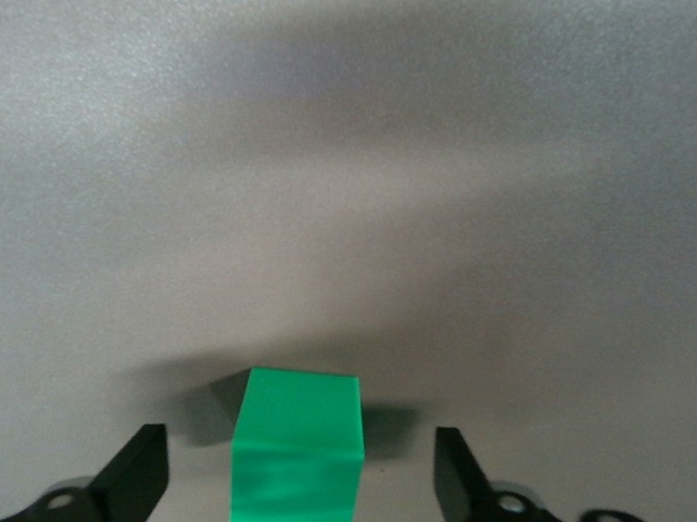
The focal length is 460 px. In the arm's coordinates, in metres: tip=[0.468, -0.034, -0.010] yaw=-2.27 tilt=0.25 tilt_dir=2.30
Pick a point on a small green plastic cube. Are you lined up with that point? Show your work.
Small green plastic cube: pixel (296, 467)
Spot straight below the gripper: (301, 456)
Gap right in the image ≈ 0.003 m
Gap up in the image ≈ 0.029 m (as if seen from straight overhead; perspective puts the point's pixel below the landing spot)
Image right, in the arm's axes = (cos(yaw), sin(yaw)) = (cos(-2.27), sin(-2.27)) = (-0.644, -0.765)
Image up, in the arm's axes = (-sin(yaw), cos(yaw)) = (0.765, -0.644)
Move = gap right * image right + gap up * image up = 0.003 * (-0.644, -0.765) + 0.029 * (0.765, -0.644) = (0.020, -0.021) m
Target = tip + move = (0.468, -0.034) + (0.020, -0.021) = (0.488, -0.055) m
Distance to move = sqrt(0.020^2 + (-0.021)^2) = 0.029 m
Lined up (within 0.02 m)? 0.029 >= 0.02, so no
